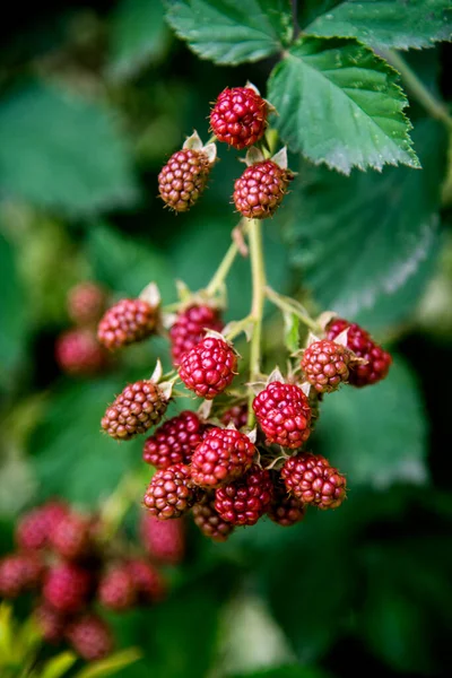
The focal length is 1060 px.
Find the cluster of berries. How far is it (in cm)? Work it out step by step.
Pixel: (238, 135)
Edges: (175, 210), (271, 110)
Size in the image = sqrt((271 - 175)**2 + (210 - 110)**2) = 139 px
True size ~ 3.3 cm
Depth = focal length * true size / size in the image = 1060 * 3.3 / 139 = 25.2 cm
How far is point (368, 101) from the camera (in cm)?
26.4
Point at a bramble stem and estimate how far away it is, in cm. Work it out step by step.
Pixel: (257, 305)
Edges: (252, 425), (257, 219)
Size in the image = sqrt((257 - 252)**2 + (425 - 219)**2) = 206 px
True size ~ 5.6 cm
Depth = focal length * true size / size in the image = 1060 * 5.6 / 206 = 28.8 cm
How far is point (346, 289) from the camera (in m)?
0.34
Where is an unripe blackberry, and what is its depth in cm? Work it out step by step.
Pixel: (284, 415)
Edges: (270, 383), (296, 448)
Size in the image = sqrt((296 - 270)**2 + (448 - 383)**2) = 70 px
True size ~ 1.6 cm
Depth = focal length * true size / size in the image = 1060 * 1.6 / 70 = 24.2 cm
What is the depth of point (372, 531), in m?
0.45
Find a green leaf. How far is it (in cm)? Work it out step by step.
Pixel: (371, 234)
Edges: (328, 306), (434, 123)
Size in the image = sqrt((434 - 328)**2 + (306 - 123)**2) = 211 px
True size ~ 6.6 cm
Depth = focal length * true size / size in the image = 1060 * 6.6 / 211 = 33.2 cm
